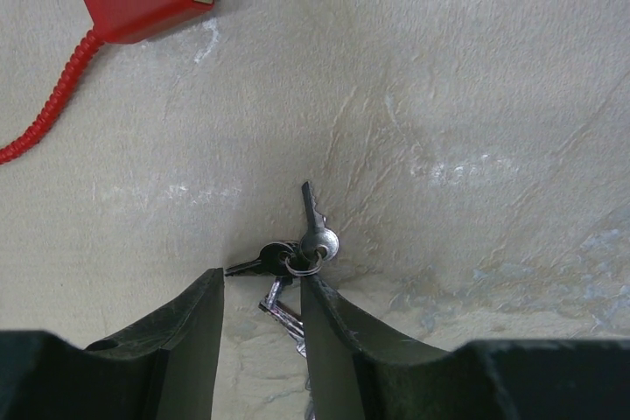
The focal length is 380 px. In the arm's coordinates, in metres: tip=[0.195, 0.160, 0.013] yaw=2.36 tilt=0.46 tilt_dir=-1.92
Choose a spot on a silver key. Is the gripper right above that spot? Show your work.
Silver key: at (319, 241)
Where the gripper would land: (263, 276)
Error right in the image ≈ 0.022 m
Error up in the image ≈ 0.018 m
Image right, in the arm's axes = (cos(yaw), sin(yaw)) = (cos(2.36), sin(2.36)) = (-0.710, 0.704)
Image up, in the arm's axes = (-sin(yaw), cos(yaw)) = (-0.704, -0.710)
Move = error right × image right + error up × image up = 0.022 × (-0.710, 0.704) + 0.018 × (-0.704, -0.710) = (-0.028, 0.003) m
New position = tip + move = (0.195, 0.160) + (-0.028, 0.003) = (0.167, 0.163) m
Length of the move = √((-0.028)² + 0.003²) = 0.028 m
Lined up (within 0.02 m)? 0.028 ≥ 0.02, so no
